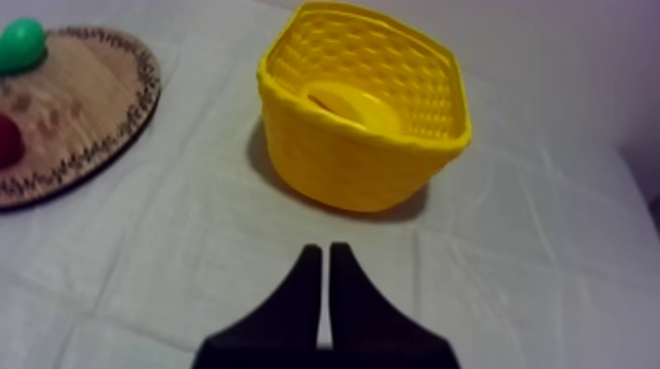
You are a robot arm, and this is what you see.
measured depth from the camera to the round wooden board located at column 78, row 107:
12 inches.
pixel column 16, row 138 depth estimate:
10 inches.
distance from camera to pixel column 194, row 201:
12 inches.
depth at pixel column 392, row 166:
11 inches.
